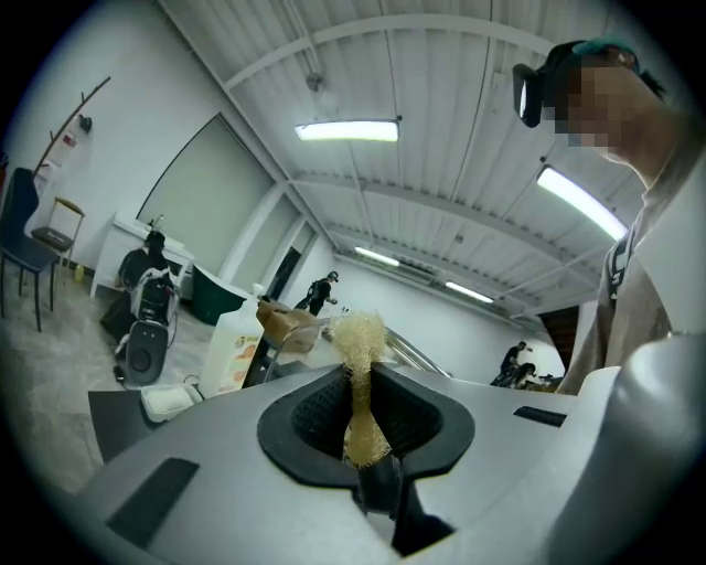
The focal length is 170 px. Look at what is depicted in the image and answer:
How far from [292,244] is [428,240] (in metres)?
3.116

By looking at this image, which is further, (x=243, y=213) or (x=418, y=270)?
(x=418, y=270)

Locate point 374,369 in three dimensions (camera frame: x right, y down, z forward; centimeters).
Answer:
(0.9, 5.1, 9.0)

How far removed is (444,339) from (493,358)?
164.3cm

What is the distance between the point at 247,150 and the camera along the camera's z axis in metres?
1.989

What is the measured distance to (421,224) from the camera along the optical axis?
2.809 meters

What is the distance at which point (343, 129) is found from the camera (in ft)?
4.274

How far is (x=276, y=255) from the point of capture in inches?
140.36

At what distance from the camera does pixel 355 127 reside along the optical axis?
1236 mm

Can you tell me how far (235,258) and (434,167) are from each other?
131.82 inches

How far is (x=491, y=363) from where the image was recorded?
3757mm

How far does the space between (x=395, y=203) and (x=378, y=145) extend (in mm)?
1049

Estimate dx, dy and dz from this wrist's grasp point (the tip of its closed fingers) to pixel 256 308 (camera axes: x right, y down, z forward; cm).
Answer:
(-24.4, 0.8, 23.6)

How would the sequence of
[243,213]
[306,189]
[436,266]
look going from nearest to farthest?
[243,213]
[306,189]
[436,266]

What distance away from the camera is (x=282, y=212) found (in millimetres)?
3276

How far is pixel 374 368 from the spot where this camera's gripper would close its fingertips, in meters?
0.019

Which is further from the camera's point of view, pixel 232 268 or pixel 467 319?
pixel 467 319

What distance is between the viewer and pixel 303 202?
350.7 centimetres

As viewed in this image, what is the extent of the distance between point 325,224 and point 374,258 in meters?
1.695

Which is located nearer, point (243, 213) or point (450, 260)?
point (243, 213)

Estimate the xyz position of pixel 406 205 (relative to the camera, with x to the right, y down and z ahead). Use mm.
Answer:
(765, -1239, 2537)

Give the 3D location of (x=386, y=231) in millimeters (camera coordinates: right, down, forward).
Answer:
(597, -1112, 3566)

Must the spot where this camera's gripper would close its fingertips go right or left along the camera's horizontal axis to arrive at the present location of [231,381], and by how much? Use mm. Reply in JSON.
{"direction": "left", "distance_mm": 303}

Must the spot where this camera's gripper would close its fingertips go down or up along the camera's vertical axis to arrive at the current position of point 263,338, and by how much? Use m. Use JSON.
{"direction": "down", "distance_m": 0.099}

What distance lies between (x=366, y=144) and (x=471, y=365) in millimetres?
5569

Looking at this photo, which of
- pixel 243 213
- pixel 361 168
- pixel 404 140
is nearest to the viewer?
pixel 404 140

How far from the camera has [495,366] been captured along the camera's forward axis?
12.109 ft
